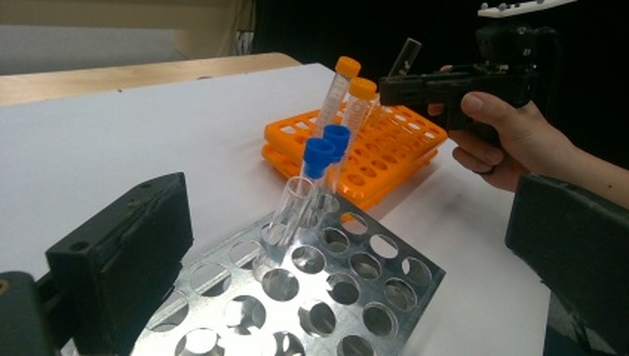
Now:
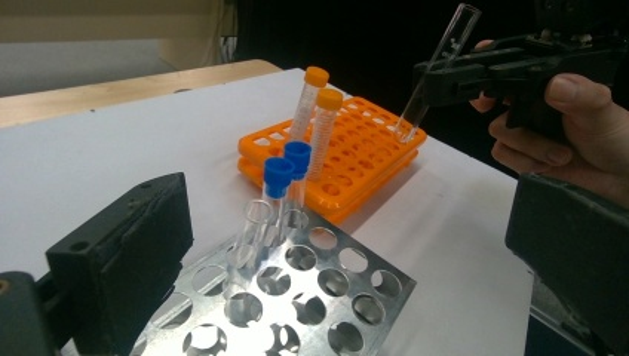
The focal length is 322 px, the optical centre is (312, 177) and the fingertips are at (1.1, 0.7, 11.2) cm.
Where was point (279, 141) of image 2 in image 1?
[305, 130]
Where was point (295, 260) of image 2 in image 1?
[327, 243]
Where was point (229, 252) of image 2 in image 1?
[263, 230]
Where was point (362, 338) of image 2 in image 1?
[391, 324]
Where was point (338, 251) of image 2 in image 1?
[369, 237]
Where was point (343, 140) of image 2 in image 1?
[366, 134]
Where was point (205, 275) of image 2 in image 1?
[241, 249]
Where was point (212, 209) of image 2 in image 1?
[235, 194]
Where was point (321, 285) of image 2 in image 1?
[353, 267]
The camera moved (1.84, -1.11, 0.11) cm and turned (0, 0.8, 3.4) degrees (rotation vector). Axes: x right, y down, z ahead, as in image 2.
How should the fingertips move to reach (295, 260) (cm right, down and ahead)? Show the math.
Same point in image 1: (327, 243)
Lens distortion: small
With the camera's turn undone = (327, 243) rotated by (0, -0.8, -3.4) degrees = (326, 242)
Shift in x = 326 − 295 = 31 px
Pixels from centre = 326 − 312 = 14 px
Depth = (focal length × move right − pixels from centre × move ahead) / shift = (322 × 1.84 − 14 × 0.11) / 31 = (592.48 − 1.54) / 31 = 590.94 / 31 = 19.1 cm
Right of the camera = (x − centre x) × depth / focal length = (295 − 312) × 19.1 / 322 = -1.0 cm
Down from the camera = (y − centre y) × depth / focal length = (260 − 177) × 19.1 / 322 = 4.9 cm
From the fingertips = (right, down, depth) − fingertips = (-1.0, 4.9, 19.1) − (1.1, 0.7, 11.2) = (-2.1, 4.2, 7.9) cm
Would the fingertips close on that exact spot? no
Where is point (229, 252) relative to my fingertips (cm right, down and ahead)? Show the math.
Same point in image 1: (263, 230)
Lens distortion: small
With the camera's turn undone = (263, 230) rotated by (0, -0.8, -3.4) degrees = (262, 233)
Shift in x = 262 − 229 = 33 px
Pixels from centre = 262 − 312 = -50 px
Depth = (focal length × move right − pixels from centre × move ahead) / shift = (322 × 1.84 − (-50) × 0.11) / 33 = (592.48 − (-5.5)) / 33 = 597.98 / 33 = 18.1 cm
Right of the camera = (x − centre x) × depth / focal length = (229 − 312) × 18.1 / 322 = -4.7 cm
Down from the camera = (y − centre y) × depth / focal length = (252 − 177) × 18.1 / 322 = 4.2 cm
From the fingertips = (right, down, depth) − fingertips = (-4.7, 4.2, 18.1) − (1.1, 0.7, 11.2) = (-5.8, 3.5, 6.9) cm
Would the fingertips close on that exact spot? no
